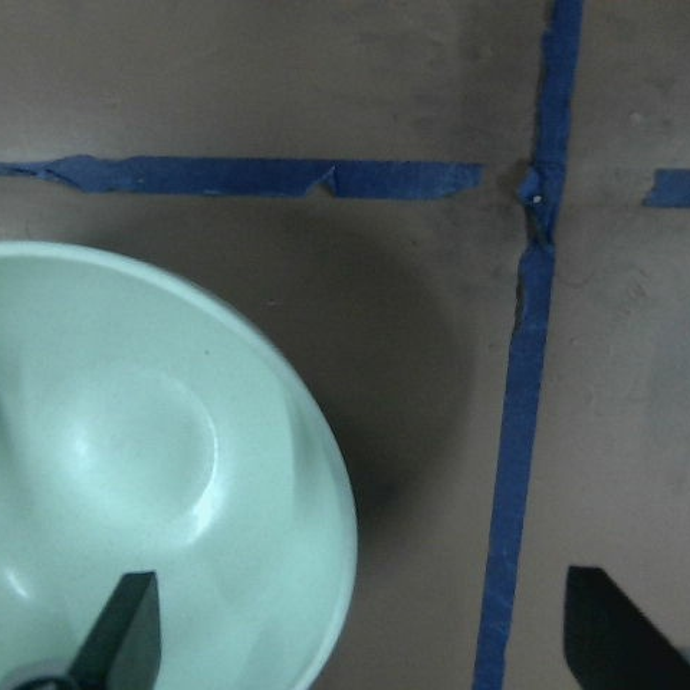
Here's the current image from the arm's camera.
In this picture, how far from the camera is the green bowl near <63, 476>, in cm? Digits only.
20
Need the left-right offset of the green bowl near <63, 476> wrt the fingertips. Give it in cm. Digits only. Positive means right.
-9
